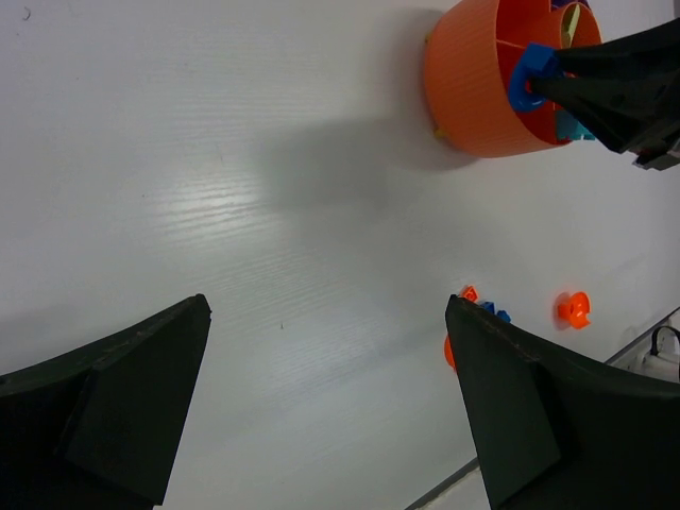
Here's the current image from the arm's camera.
Find the depth of point (223,226). Give it in millimeters.
292 mm.
Let me know the depth of point (441,472). Give it in millimeters.
413 mm.
Depth-wise, point (487,321) or point (215,22): which comes first?
Point (487,321).
Straight-line distance, point (111,355) to point (47,58)? Give it in millimeters.
229 mm.
Between point (47,58) and point (111,355), which is further from where the shot was taken?
Point (47,58).
